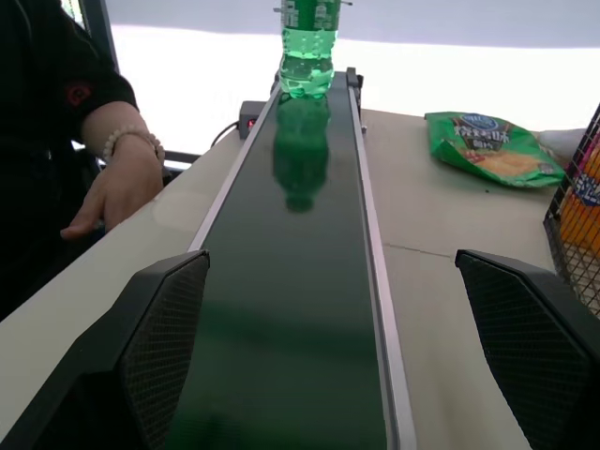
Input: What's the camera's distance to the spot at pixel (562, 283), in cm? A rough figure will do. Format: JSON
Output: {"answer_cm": 7}
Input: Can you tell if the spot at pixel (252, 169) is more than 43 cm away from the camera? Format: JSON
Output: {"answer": false}
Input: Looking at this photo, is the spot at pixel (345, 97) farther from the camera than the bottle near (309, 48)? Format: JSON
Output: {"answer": true}
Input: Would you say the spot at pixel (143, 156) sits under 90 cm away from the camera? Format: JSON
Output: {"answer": true}
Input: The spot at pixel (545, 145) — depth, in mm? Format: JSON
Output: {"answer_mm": 444}
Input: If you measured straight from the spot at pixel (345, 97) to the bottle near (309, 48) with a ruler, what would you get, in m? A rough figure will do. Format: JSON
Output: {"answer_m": 0.08}
